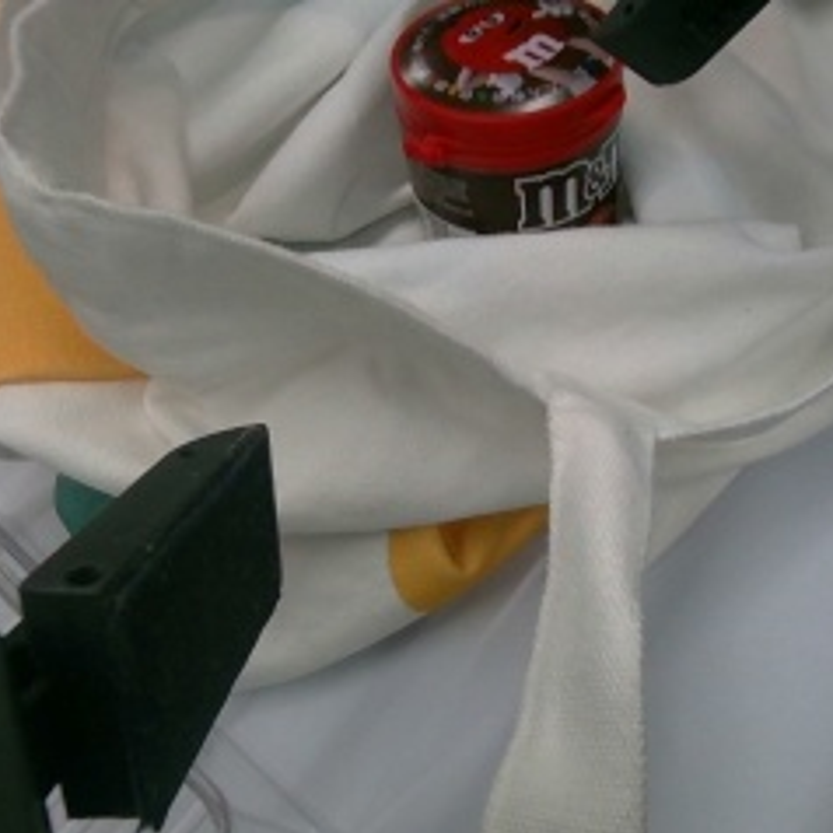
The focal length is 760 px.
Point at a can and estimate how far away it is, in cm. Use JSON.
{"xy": [509, 92], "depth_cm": 19.2}
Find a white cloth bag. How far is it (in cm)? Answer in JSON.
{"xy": [572, 369], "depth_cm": 18.0}
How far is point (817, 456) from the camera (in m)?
0.21
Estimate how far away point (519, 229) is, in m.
0.22
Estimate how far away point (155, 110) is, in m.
0.21
